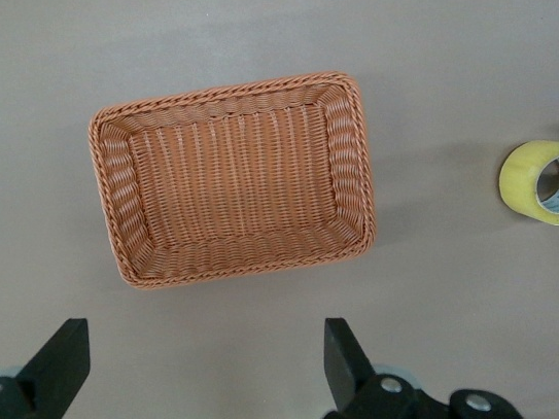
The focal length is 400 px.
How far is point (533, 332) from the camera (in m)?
0.61
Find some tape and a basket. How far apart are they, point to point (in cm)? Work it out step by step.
Tape: pixel (530, 183), depth ≈ 52.4 cm
Basket: pixel (230, 95), depth ≈ 48.3 cm
Gap across the image ≈ 41.3 cm
Depth gap = 52.4 − 48.3 = 4.1 cm
Total distance = √(gap across the image² + depth gap²) = √(41.3² + 4.1²) = 41.5 cm
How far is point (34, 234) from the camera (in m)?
0.57
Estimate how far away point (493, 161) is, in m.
0.57
